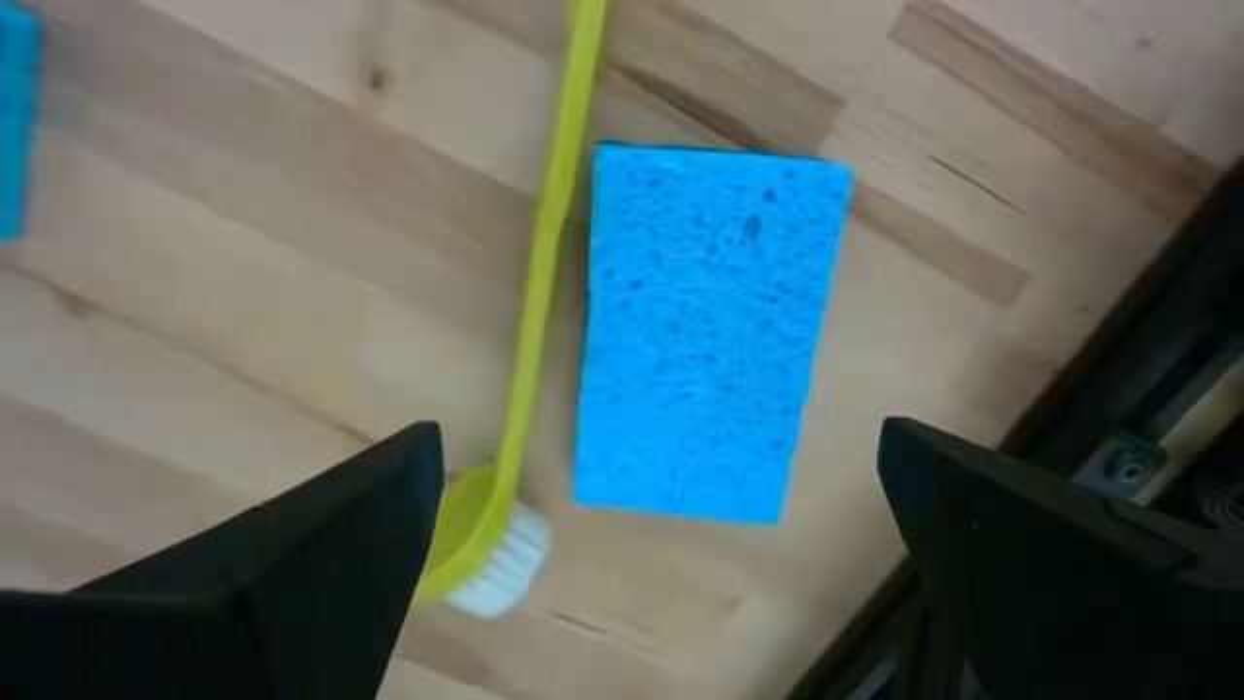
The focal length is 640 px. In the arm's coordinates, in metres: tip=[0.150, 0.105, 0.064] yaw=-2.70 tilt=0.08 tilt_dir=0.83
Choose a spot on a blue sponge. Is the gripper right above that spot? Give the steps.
Blue sponge: pixel (714, 220)
Where the gripper would land: (676, 327)
Offset right in the picture ≈ 0.007 m
Offset up in the picture ≈ 0.027 m
Picture right, in the arm's axes = (cos(yaw), sin(yaw)) = (cos(-2.70), sin(-2.70)) = (-0.904, -0.427)
Picture up, in the arm's axes = (-sin(yaw), cos(yaw)) = (0.427, -0.904)
Move = offset right * picture right + offset up * picture up = 0.007 * (-0.904, -0.427) + 0.027 * (0.427, -0.904) = (0.005, -0.027) m
Goal = tip + move = (0.150, 0.105) + (0.005, -0.027) = (0.155, 0.078) m
Distance to move = sqrt(0.005^2 + (-0.027)^2) = 0.027 m
Lined up (within 0.02 m)? 0.027 >= 0.02, so no
